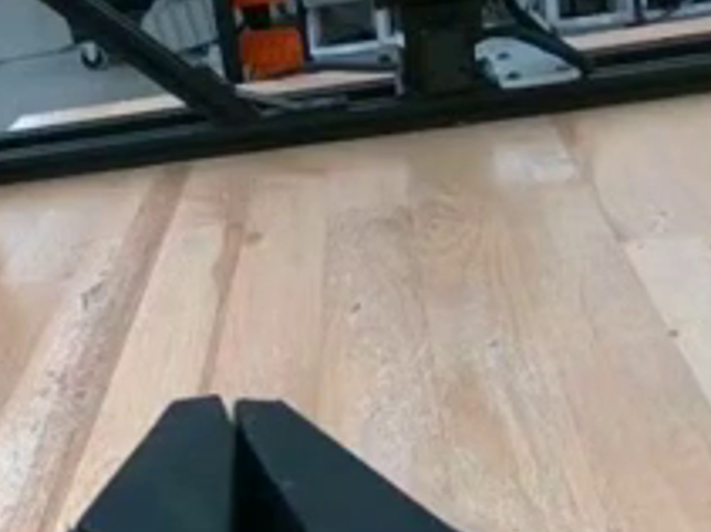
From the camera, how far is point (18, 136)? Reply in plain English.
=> The camera is 0.773 metres from point (18, 136).
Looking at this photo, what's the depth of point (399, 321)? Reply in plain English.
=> Close to 0.498 metres.
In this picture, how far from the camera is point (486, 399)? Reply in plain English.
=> Estimated at 0.434 metres.
